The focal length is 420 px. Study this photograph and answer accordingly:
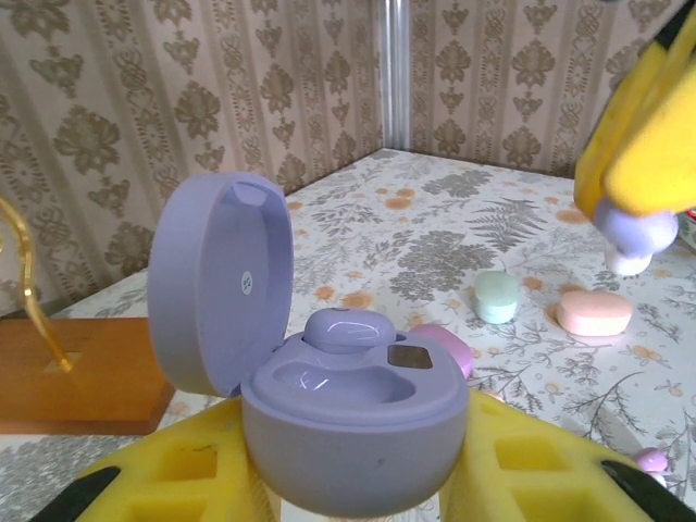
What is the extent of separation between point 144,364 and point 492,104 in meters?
0.69

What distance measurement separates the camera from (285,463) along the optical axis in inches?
2.36

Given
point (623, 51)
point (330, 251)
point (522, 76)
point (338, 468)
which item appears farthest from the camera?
point (522, 76)

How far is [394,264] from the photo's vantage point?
49.6 cm

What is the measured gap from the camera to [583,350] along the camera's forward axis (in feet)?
1.18

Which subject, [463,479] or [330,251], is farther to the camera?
[330,251]

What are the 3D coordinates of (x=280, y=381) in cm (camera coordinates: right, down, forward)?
(-1.2, 2.0, 7.1)

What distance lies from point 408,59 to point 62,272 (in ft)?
2.22

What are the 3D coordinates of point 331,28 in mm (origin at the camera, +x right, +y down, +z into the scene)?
(-34, -382, 690)

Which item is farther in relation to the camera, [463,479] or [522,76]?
[522,76]

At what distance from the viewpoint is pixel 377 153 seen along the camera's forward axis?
2.755ft

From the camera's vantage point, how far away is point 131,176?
503 millimetres

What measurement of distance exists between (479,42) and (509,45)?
0.05 meters

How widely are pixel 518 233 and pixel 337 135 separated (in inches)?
15.23

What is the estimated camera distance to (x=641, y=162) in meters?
0.11

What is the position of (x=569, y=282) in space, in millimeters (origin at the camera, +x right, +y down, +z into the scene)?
(229, 22, 443)

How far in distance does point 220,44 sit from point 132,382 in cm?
43.3

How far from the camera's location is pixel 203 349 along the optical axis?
0.199 ft

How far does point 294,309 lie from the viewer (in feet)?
1.44

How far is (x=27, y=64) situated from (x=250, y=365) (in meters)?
0.48

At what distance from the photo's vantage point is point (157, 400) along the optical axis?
0.33 meters

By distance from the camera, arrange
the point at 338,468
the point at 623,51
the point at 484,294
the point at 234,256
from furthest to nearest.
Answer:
the point at 623,51
the point at 484,294
the point at 234,256
the point at 338,468

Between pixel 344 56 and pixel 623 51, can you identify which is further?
pixel 344 56
